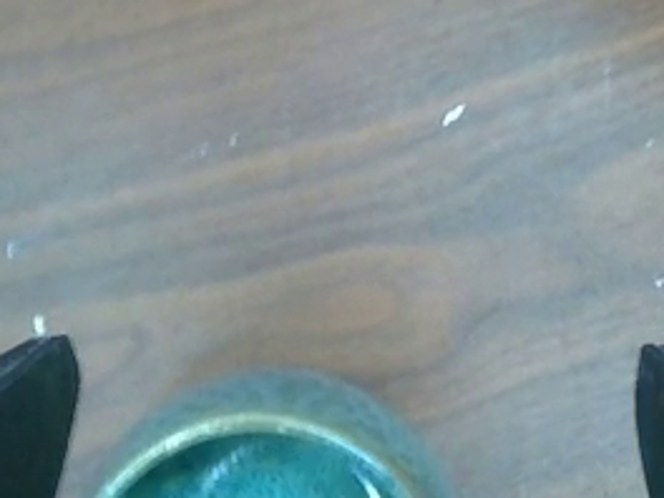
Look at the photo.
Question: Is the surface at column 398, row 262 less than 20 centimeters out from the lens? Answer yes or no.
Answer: no

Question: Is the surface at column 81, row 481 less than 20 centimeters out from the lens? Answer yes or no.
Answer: no

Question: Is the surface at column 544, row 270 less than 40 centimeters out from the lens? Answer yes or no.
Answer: yes

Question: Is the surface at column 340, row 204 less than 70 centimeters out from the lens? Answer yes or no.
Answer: yes

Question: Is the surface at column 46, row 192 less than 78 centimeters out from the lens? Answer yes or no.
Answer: yes

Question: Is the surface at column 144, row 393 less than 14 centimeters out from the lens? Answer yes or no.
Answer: no

